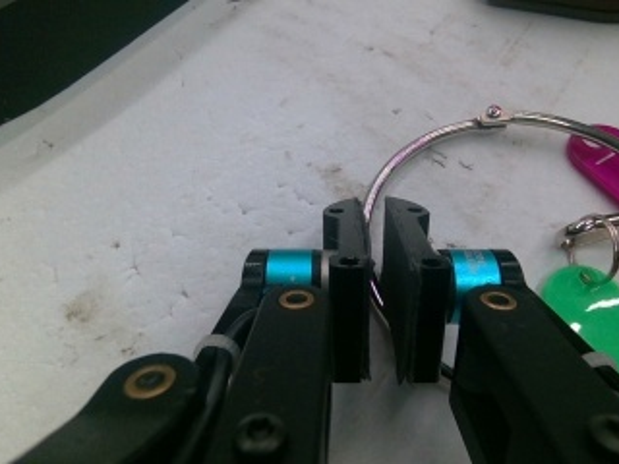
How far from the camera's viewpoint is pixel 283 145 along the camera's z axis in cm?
13.2

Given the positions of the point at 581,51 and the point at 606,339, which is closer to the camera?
the point at 606,339

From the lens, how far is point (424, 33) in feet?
0.503

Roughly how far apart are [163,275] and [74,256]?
2.6cm

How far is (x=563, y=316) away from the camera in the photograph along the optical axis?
9.2 centimetres

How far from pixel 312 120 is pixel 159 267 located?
0.213 feet

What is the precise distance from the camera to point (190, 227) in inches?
4.73

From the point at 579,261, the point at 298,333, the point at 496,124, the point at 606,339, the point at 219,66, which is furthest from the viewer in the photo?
the point at 219,66

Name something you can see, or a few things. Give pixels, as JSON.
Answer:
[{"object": "key ring", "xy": [426, 145]}]

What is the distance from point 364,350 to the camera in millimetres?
82

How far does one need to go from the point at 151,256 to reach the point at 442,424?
85 mm

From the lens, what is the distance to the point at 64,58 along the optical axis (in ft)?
0.468

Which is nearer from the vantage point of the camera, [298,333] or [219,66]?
[298,333]

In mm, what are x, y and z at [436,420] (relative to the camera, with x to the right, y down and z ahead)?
(29, 43, 93)

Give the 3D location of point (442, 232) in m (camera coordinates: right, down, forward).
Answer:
(0.037, 0.000, 0.115)

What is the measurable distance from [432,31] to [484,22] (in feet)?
0.070

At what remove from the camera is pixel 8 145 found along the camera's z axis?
138 mm

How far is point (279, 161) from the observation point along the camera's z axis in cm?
12.9
